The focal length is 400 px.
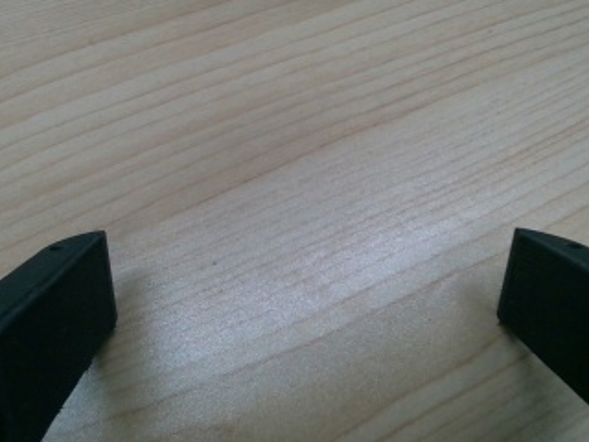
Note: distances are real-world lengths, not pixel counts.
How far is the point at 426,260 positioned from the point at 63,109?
0.105 m

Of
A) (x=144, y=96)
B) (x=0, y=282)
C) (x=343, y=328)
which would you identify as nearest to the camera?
(x=0, y=282)

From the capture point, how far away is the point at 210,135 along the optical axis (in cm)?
10.8

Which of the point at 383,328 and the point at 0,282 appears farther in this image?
the point at 383,328

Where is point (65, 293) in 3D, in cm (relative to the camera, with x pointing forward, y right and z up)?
(6.0, -3.6, -1.1)

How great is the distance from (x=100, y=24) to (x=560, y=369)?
15.0cm

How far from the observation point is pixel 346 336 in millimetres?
86

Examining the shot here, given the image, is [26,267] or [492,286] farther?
[492,286]

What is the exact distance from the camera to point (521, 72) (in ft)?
0.412

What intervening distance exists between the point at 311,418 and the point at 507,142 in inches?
3.45

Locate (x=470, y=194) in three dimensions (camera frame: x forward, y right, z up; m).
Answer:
(0.104, 0.044, 0.007)

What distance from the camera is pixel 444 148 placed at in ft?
0.362

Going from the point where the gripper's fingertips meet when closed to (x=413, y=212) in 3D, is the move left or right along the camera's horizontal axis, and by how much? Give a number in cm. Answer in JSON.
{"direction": "right", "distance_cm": 2.8}

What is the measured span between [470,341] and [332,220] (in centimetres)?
4.0

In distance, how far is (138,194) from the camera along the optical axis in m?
0.098

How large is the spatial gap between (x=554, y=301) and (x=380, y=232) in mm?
38

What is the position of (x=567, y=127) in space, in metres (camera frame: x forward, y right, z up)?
(0.116, 0.075, 0.026)

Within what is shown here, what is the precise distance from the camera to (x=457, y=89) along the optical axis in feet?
0.396

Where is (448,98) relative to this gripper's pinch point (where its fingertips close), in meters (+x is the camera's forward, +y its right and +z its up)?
(0.005, 0.043, 0.043)

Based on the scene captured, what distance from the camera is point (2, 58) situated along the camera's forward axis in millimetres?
117

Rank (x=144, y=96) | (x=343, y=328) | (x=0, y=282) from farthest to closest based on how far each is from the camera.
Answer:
(x=144, y=96) → (x=343, y=328) → (x=0, y=282)

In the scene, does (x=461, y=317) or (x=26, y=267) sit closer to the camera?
(x=26, y=267)

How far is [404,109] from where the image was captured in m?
0.116

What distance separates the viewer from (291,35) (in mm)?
128

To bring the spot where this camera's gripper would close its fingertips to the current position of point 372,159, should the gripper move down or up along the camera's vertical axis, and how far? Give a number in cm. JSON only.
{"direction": "up", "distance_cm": 2.4}

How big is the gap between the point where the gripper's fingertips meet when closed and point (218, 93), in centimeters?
5.1

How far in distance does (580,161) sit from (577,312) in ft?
0.211
